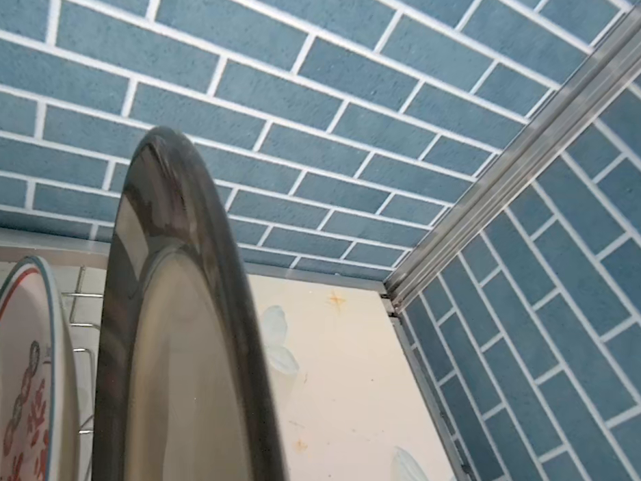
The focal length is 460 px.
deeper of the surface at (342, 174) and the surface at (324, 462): The surface at (342, 174)
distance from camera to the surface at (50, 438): 143 mm
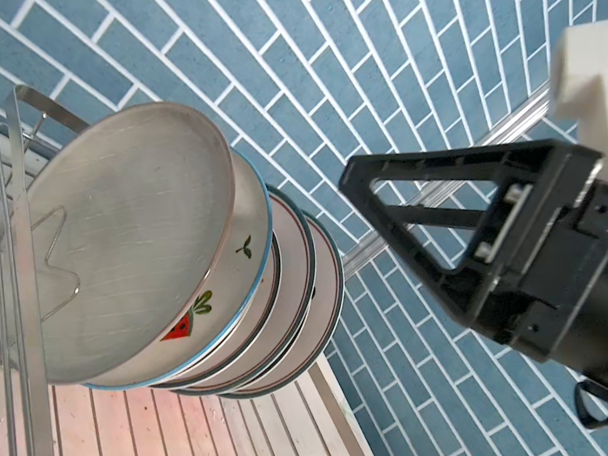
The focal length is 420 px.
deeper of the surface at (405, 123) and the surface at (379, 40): The surface at (405, 123)
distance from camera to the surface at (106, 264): 293 mm
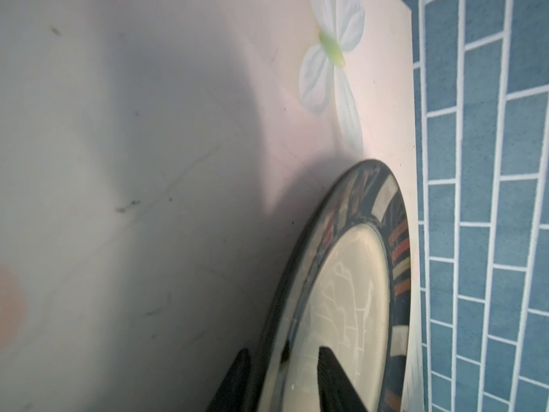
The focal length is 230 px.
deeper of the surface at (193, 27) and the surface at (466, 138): The surface at (466, 138)
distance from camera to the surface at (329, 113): 148 mm
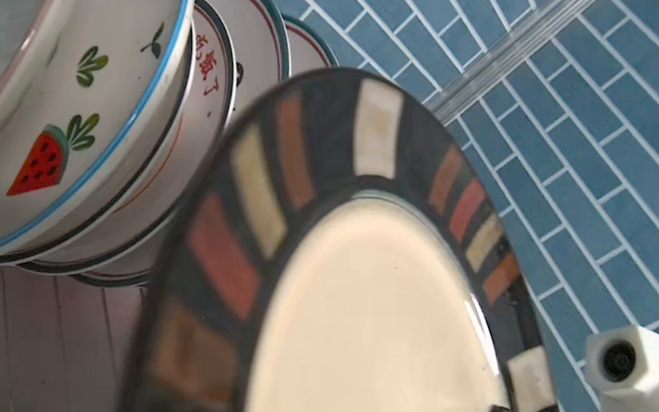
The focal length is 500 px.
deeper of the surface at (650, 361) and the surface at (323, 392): The surface at (650, 361)
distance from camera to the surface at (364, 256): 145 mm
